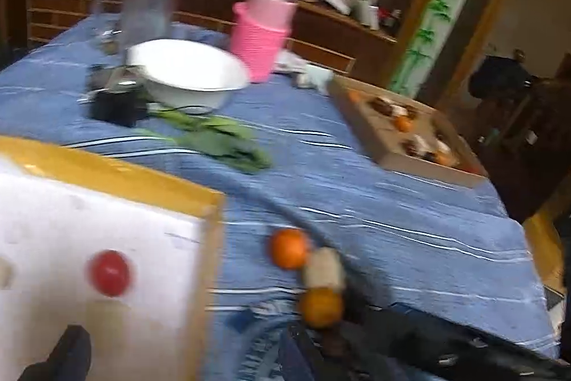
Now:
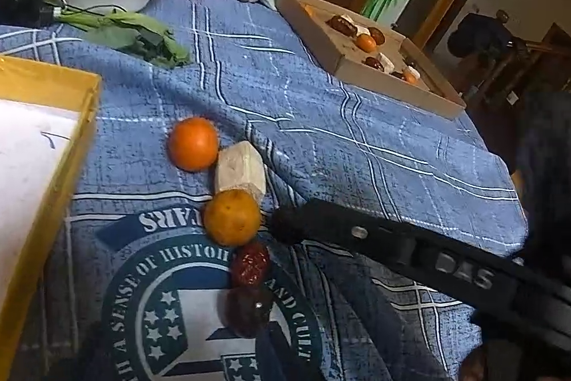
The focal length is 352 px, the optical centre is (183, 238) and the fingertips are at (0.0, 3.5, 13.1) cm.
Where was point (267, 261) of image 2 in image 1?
[345, 338]
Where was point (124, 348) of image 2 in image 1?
out of view
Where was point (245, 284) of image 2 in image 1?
[331, 355]
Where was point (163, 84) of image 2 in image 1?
[256, 191]
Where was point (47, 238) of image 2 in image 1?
[197, 329]
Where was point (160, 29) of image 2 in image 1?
[247, 135]
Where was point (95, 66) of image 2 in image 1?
[210, 179]
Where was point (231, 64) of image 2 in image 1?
[301, 165]
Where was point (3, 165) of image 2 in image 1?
[142, 262]
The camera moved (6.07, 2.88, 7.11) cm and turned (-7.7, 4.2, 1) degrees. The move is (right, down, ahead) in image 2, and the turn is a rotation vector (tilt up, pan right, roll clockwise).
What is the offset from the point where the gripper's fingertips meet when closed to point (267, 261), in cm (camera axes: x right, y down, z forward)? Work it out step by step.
Match in image 1: (345, 338)
Lens distortion: too large to triangulate
Estimated depth ≈ 19.3 cm
Right of the camera = (x − centre x) × depth / focal length = (267 − 183) × 19.3 / 352 = 4.6 cm
Down from the camera = (y − centre y) × depth / focal length = (261 − 238) × 19.3 / 352 = 1.3 cm
From the fingertips = (right, down, depth) − fingertips = (4.6, 1.3, 19.3) − (0.0, 3.5, 13.1) = (4.6, -2.2, 6.2) cm
Would the fingertips close on that exact spot? no
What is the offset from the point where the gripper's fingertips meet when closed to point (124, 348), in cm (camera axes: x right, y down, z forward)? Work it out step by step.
Match in image 1: out of view, so can't triangulate
Estimated depth ≈ 16.2 cm
Right of the camera ≈ -2.8 cm
Down from the camera ≈ 5.2 cm
From the fingertips = (right, down, depth) − fingertips = (-2.8, 5.2, 16.2) − (0.0, 3.5, 13.1) = (-2.8, 1.7, 3.1) cm
Would the fingertips close on that exact spot? no
